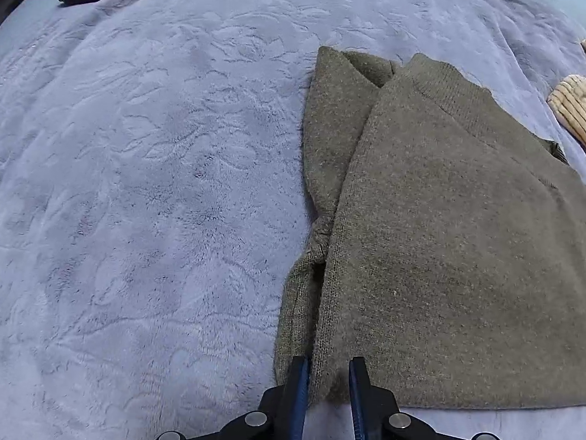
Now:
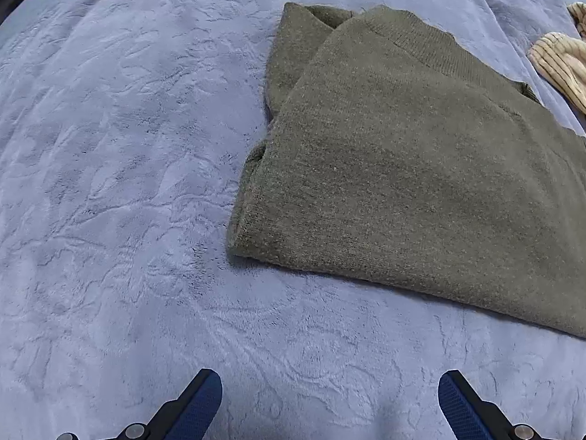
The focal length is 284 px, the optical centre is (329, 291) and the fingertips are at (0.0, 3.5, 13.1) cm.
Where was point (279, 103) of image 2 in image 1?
[327, 196]
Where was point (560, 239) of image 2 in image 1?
out of view
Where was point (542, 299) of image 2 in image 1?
[568, 385]
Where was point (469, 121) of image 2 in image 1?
[518, 209]
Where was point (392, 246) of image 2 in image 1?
[448, 373]
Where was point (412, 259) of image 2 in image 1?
[464, 383]
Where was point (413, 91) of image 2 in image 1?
[467, 176]
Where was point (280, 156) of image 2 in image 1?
[343, 290]
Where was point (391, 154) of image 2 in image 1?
[452, 268]
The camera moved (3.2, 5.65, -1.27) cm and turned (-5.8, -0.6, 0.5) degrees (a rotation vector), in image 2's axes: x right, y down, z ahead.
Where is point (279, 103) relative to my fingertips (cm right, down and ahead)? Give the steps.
Match in image 1: (327, 196)
Lens distortion: too large to triangulate
Estimated depth ≈ 15.6 cm
Right of the camera ≈ -3.3 cm
Down from the camera ≈ -12.5 cm
Offset = (right, down, depth) - fingertips = (-3.3, -12.5, 15.6) - (0.0, 3.5, 13.1) = (-3.3, -16.0, 2.5) cm
Between the fingers? no
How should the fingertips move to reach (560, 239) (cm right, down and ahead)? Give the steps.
Match in image 1: out of view, so can't triangulate
Estimated depth ≈ 19.4 cm
Right of the camera ≈ 21.3 cm
Down from the camera ≈ -4.8 cm
Offset = (right, down, depth) - fingertips = (21.3, -4.8, 19.4) - (0.0, 3.5, 13.1) = (21.3, -8.3, 6.3) cm
Between the fingers? no
